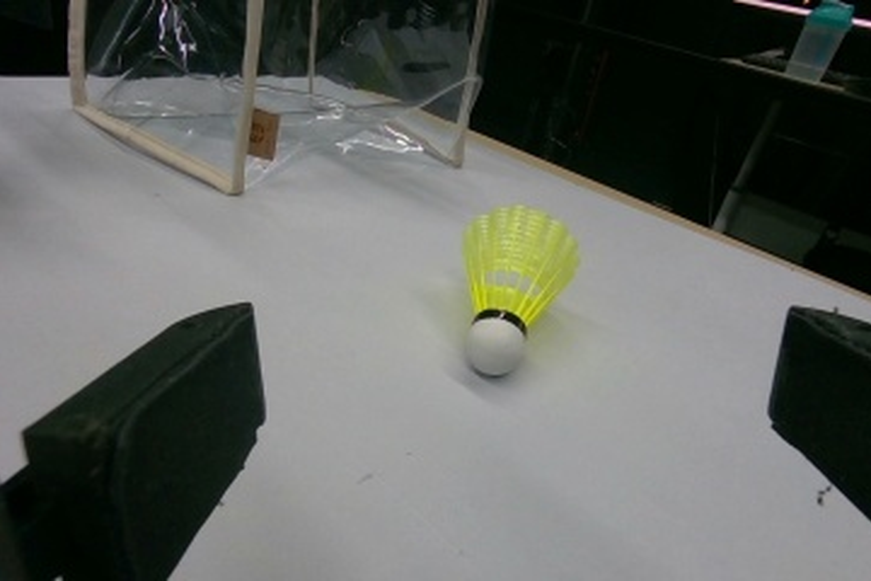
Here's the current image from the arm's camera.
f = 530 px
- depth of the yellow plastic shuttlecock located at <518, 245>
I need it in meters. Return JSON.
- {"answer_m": 0.261}
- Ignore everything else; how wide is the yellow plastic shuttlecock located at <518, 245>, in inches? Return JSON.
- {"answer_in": 1.8}
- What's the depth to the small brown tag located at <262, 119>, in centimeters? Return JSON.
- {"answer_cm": 34.2}
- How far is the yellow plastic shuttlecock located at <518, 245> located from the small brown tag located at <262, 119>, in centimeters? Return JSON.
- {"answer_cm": 20.0}
